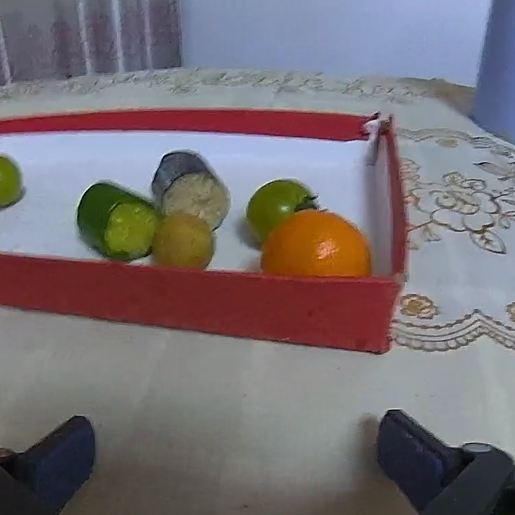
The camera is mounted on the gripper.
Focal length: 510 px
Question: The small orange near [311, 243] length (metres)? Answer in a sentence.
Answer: The real-world length of the small orange near [311, 243] comes to approximately 0.040 m.

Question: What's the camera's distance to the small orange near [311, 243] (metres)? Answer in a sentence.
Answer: The depth of the small orange near [311, 243] is 0.185 m.

